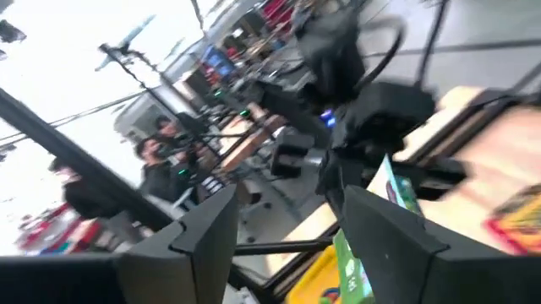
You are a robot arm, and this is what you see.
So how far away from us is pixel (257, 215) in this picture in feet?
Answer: 8.9 feet
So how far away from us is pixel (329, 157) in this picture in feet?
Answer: 0.8 feet
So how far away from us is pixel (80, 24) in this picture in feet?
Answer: 11.6 feet
